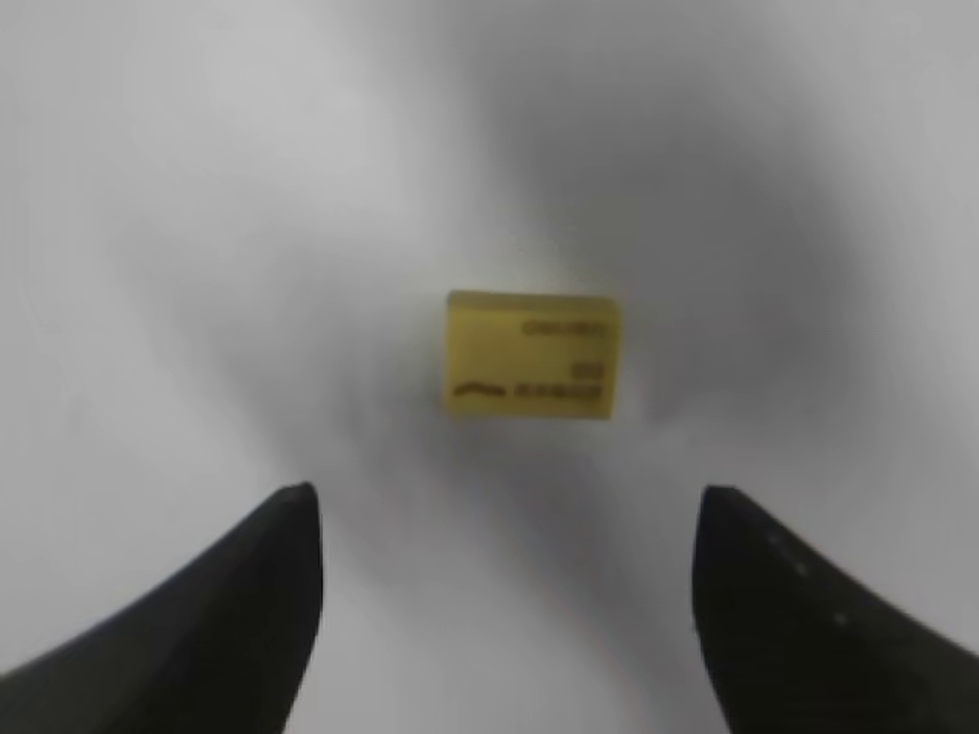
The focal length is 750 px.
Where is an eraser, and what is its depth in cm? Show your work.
Position in the image: (525, 355)
Edges: (447, 352), (618, 358)
Span in the image = √((618 - 447)² + (358 - 352)²) = 171 px
True span ≈ 3.1 cm
Depth = focal length × true span / span in the image = 750 × 3.1 / 171 = 13.6 cm
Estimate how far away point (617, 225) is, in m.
0.14
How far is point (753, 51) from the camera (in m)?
0.13
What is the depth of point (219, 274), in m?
0.14
